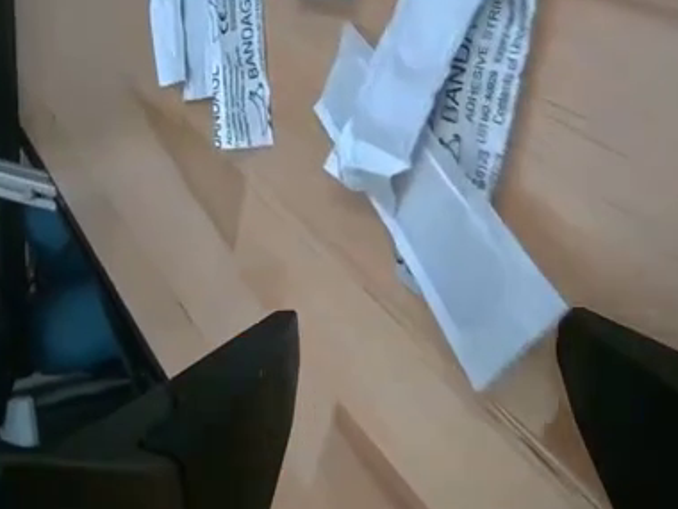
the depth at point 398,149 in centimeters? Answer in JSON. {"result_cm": 12.9}
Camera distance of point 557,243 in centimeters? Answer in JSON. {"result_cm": 10.6}
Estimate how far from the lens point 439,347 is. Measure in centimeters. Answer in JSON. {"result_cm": 13.7}
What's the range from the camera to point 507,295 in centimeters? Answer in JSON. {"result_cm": 10.7}
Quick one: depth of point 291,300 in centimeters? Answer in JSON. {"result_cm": 18.9}
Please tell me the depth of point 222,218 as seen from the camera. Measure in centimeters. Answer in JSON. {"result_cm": 21.9}
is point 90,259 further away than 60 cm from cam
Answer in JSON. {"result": false}
